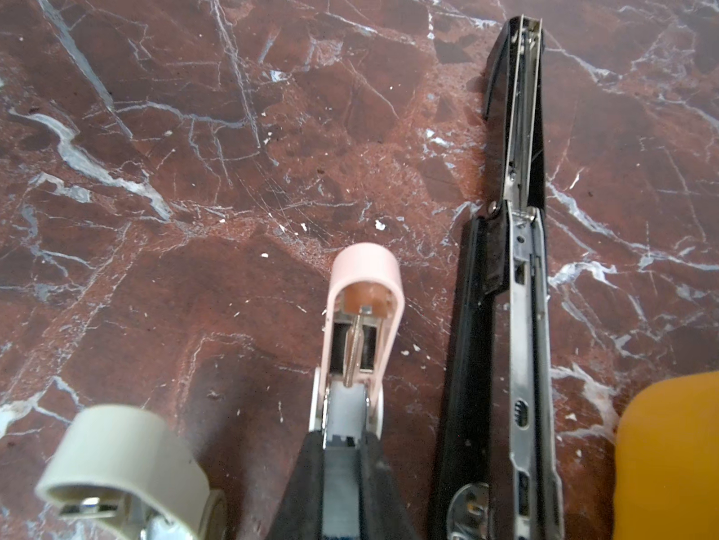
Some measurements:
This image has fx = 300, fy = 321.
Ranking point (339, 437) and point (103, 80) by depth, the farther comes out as point (103, 80).
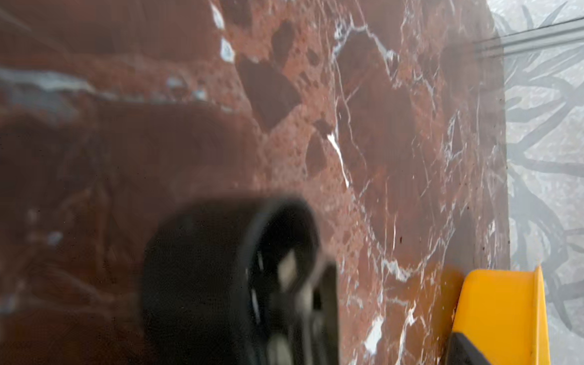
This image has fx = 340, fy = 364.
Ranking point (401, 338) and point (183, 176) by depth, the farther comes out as point (401, 338).
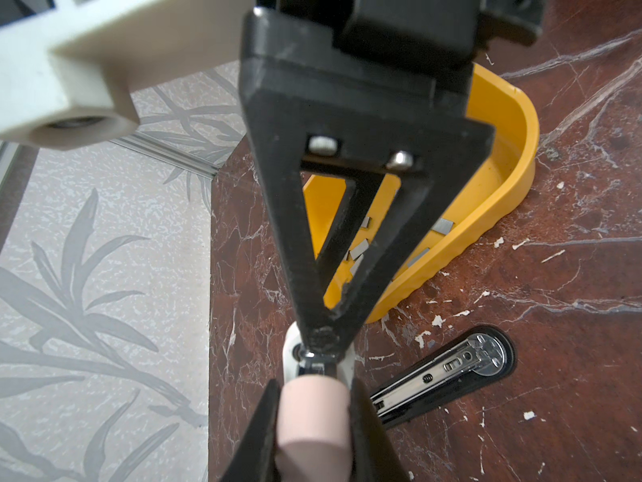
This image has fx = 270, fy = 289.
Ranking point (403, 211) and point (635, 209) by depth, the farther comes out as point (635, 209).
